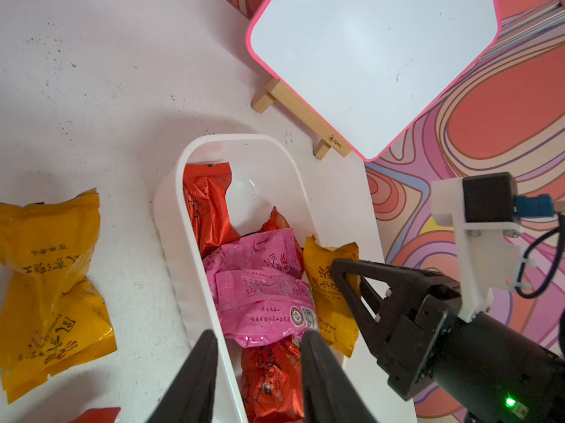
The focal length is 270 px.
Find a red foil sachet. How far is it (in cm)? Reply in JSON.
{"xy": [205, 178], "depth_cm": 24.8}
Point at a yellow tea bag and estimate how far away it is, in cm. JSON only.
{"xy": [54, 332], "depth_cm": 14.3}
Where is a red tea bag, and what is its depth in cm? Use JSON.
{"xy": [276, 222], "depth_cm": 30.2}
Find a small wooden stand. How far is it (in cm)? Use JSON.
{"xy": [279, 92], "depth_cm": 34.7}
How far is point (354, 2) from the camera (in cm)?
32.8
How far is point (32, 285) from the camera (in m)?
0.137
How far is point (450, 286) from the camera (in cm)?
20.0
